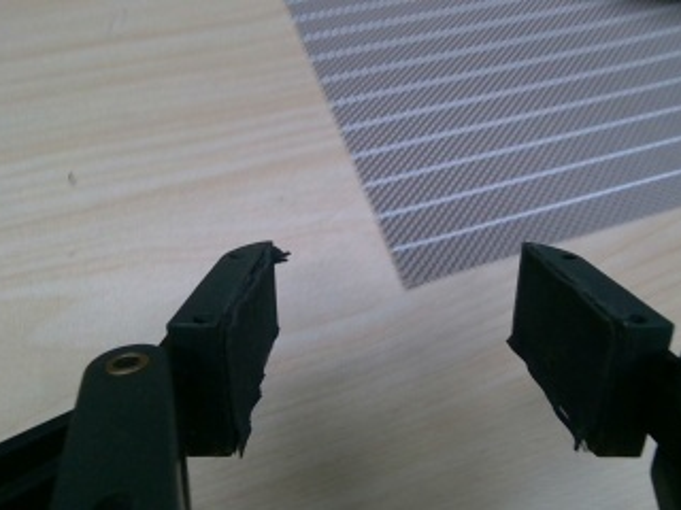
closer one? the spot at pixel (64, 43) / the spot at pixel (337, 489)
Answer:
the spot at pixel (337, 489)
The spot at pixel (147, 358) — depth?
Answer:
approximately 68 mm
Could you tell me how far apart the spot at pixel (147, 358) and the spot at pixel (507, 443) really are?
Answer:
approximately 90 mm
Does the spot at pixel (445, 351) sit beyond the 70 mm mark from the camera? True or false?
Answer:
true
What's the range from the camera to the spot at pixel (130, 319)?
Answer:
approximately 133 mm
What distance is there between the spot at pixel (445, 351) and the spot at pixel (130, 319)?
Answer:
approximately 89 mm
